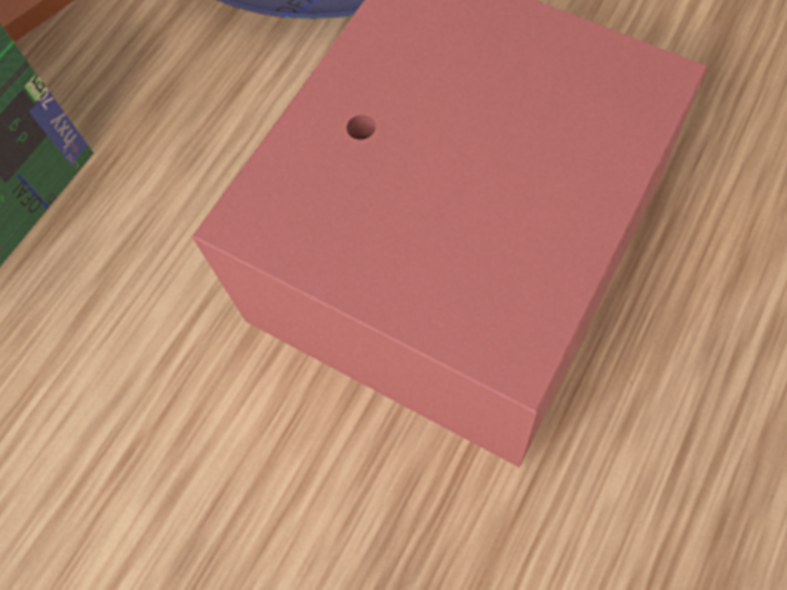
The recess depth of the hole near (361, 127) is 1.1 cm.
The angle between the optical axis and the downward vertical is 23 degrees.
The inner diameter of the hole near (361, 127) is 0.9 cm.
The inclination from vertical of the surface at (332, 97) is 90 degrees.
